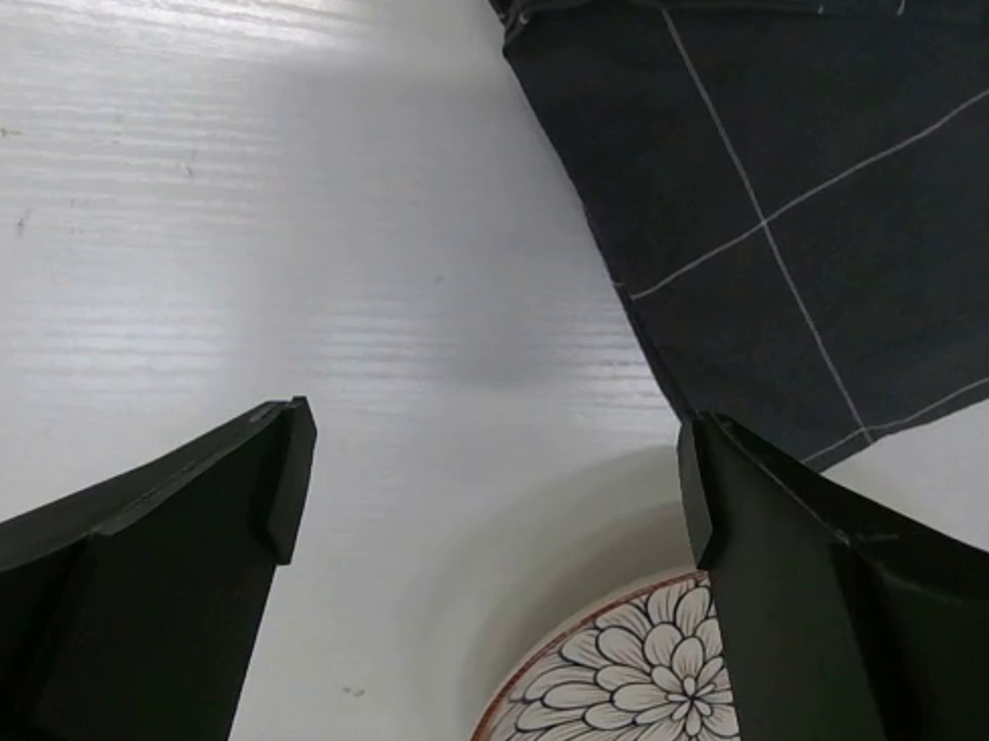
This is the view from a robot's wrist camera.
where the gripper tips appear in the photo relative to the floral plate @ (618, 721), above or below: above
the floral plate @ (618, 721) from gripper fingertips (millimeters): 243
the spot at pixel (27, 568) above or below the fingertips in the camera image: below
